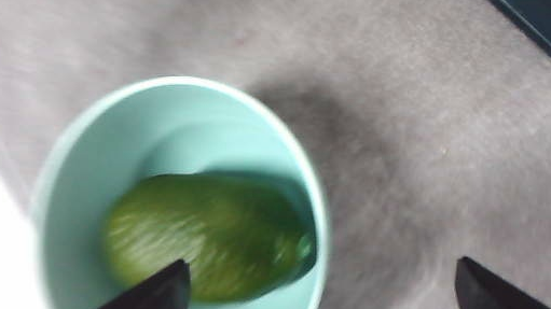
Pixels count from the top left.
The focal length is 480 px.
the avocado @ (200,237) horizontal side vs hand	left
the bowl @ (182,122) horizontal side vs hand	left
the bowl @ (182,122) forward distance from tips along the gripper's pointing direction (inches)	3.9
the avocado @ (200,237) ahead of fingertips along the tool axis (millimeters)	52
